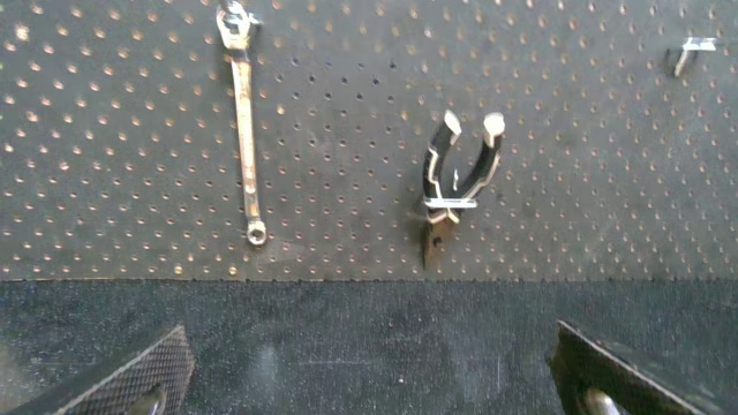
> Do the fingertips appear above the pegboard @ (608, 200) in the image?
no
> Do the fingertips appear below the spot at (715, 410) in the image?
no
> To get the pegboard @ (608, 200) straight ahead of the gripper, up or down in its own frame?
down
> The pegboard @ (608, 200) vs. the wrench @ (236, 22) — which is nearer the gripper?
the wrench
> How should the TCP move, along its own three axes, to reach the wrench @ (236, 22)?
left by 10.6 cm; up by 7.5 cm; forward by 22.9 cm
